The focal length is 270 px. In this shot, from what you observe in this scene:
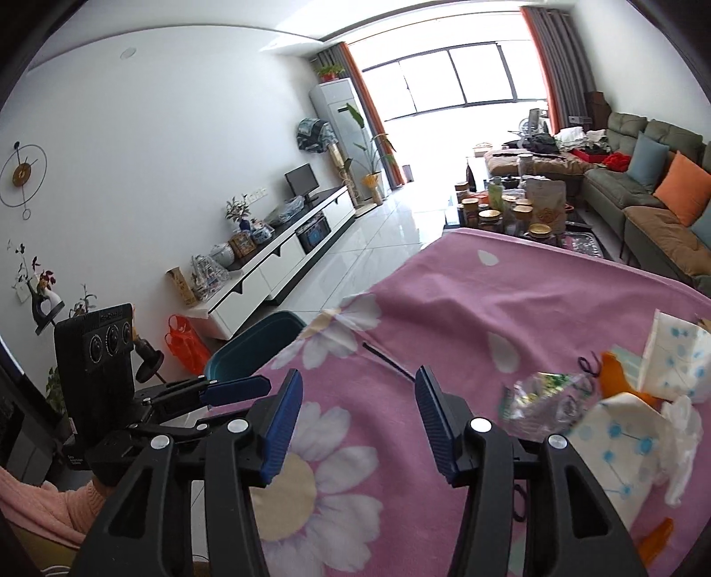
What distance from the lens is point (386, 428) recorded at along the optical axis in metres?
0.18

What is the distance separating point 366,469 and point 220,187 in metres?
2.20

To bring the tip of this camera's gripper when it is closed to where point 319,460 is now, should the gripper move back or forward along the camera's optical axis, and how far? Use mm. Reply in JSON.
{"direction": "forward", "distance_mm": 50}

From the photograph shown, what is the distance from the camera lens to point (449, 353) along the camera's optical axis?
221 millimetres

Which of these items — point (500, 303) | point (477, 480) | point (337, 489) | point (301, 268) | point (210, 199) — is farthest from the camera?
point (301, 268)

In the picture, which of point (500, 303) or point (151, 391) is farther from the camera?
point (500, 303)

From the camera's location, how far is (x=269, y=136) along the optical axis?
2.17 m

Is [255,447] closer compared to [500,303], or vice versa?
[255,447]

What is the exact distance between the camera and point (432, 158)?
3875 millimetres

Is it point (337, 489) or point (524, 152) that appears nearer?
point (337, 489)

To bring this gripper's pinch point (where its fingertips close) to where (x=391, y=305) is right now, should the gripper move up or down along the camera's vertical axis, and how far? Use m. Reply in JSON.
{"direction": "up", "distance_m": 0.039}

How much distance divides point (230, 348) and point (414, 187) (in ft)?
11.22

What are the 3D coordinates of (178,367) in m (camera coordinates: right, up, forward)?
(-1.196, -0.397, 1.504)

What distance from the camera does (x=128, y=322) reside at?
0.525ft

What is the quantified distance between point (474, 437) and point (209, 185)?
2216 mm

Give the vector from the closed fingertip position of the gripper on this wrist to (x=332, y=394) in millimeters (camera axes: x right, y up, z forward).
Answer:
(-23, -38, 97)

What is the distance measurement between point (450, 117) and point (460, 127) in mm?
239

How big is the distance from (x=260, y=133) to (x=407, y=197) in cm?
180.4

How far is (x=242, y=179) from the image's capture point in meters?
1.96

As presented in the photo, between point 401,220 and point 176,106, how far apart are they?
7.449 ft

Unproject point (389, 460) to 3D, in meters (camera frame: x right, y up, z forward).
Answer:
(0.021, -0.104, 0.164)

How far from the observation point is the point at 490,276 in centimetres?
27.9

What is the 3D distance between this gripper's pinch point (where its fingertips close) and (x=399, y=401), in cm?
8.5

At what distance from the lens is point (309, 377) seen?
0.25 meters

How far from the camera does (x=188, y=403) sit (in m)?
0.19

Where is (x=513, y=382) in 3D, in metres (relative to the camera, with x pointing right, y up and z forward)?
(0.115, -0.056, 0.174)

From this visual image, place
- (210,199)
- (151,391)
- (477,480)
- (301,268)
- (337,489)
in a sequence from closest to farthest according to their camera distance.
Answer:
1. (477,480)
2. (337,489)
3. (151,391)
4. (210,199)
5. (301,268)
